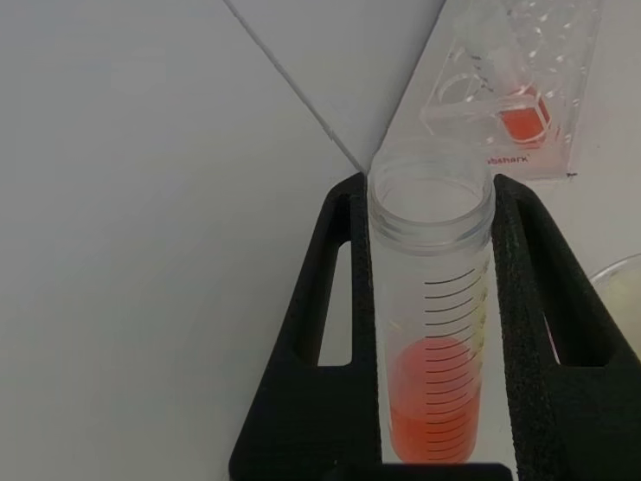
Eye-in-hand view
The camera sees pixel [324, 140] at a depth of 0.464 metres.
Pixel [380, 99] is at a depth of 0.514 metres.
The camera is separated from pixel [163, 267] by 0.360 metres.
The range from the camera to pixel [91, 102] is 0.322 metres.
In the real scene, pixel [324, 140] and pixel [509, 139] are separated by 0.162 metres, point to point.
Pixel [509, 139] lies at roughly 0.359 metres from the camera.
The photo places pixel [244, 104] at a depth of 0.400 metres.
